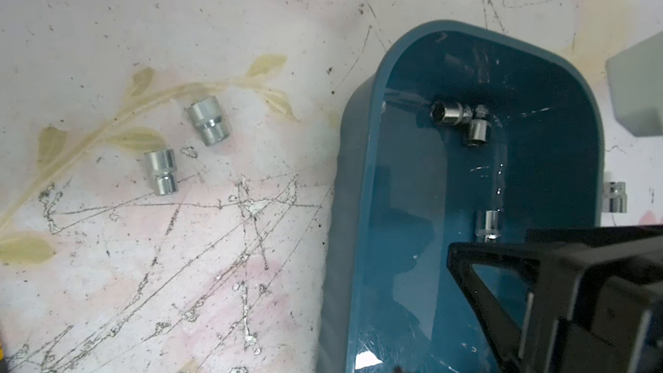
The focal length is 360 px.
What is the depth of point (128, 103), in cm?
20.2
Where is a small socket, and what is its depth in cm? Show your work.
Pixel: (160, 163)
Edge pixels: (157, 151), (165, 194)
Size in pixels = √((165 − 157)² + (194 − 151)²) = 44 px
True size ≈ 2.3 cm
Distance from the camera = focal length × true size ÷ size in pixels = 360 × 2.3 ÷ 44 = 18.8 cm
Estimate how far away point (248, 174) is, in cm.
22.2
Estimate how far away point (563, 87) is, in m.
0.225
